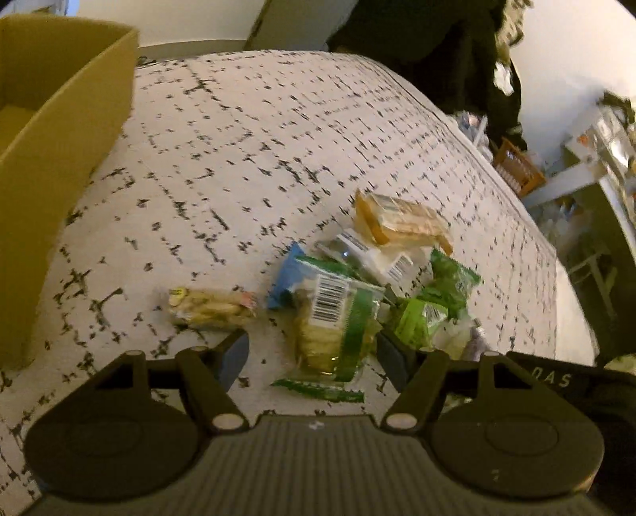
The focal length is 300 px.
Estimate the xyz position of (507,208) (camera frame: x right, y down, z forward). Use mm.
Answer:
(345, -101, 446)

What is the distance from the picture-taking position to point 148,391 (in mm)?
64

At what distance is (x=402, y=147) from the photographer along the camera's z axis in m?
0.349

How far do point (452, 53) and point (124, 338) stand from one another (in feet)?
2.143

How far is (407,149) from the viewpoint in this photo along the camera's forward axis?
352mm

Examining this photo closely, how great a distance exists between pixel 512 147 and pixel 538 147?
41.1 cm

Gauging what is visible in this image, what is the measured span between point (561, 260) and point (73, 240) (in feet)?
3.640

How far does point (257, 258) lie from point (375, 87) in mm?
384

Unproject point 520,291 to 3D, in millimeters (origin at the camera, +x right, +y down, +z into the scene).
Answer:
(262, 35, 312)

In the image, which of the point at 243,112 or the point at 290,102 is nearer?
the point at 243,112

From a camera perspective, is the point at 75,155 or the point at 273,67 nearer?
the point at 75,155

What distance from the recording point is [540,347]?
27.5 cm

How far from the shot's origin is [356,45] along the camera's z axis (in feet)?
1.722

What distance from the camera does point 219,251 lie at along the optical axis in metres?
0.179

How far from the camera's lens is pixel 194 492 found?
0.037 meters

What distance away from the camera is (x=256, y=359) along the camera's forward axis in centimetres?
15.6

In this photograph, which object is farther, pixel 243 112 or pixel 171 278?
pixel 243 112

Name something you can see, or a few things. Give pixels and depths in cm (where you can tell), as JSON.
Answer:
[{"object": "tan wafer pack", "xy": [402, 224], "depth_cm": 19.6}, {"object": "open cardboard box", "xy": [52, 159]}, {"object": "orange crate", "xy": [517, 167], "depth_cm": 51.5}, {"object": "clear green-edged cracker packet", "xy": [334, 322]}, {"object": "small clear snack packet", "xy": [207, 308]}]
